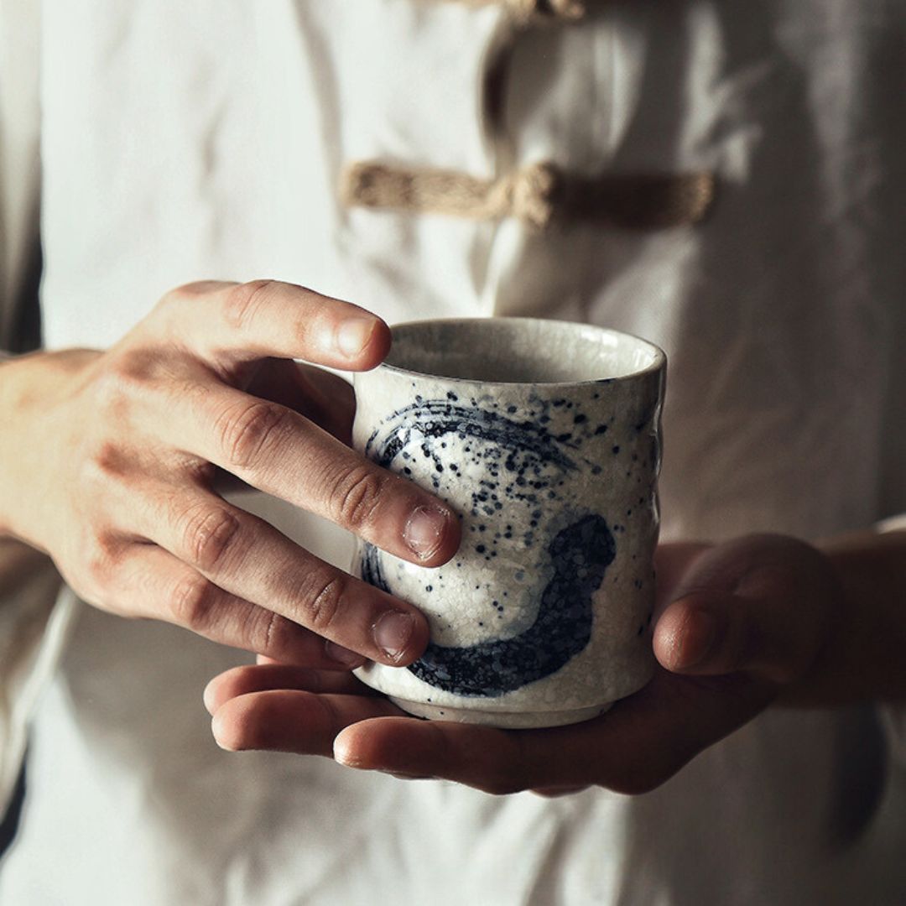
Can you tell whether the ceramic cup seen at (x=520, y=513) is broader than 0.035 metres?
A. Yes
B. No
A

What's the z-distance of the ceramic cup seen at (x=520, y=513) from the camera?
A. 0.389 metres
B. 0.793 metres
A

